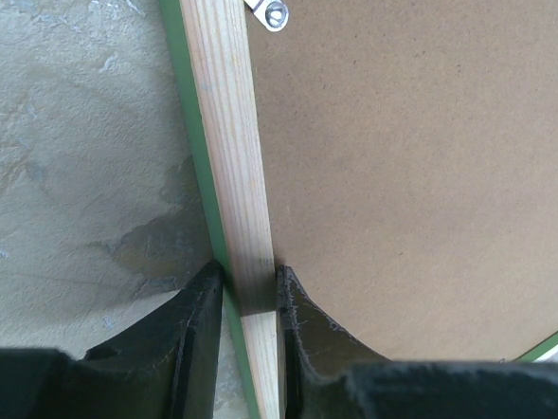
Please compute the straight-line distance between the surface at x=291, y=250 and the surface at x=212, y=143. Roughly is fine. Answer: Roughly 6 cm.
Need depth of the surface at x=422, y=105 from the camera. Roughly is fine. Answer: Estimated at 15 cm.
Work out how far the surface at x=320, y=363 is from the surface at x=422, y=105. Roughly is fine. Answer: About 11 cm.
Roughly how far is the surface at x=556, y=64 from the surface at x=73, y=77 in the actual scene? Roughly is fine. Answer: Straight line: 18 cm.
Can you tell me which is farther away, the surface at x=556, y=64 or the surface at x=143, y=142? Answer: the surface at x=556, y=64
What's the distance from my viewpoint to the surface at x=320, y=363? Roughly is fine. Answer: The depth is 7 cm.
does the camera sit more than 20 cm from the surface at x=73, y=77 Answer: No.
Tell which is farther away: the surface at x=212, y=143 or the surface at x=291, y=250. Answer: The farther one is the surface at x=291, y=250.
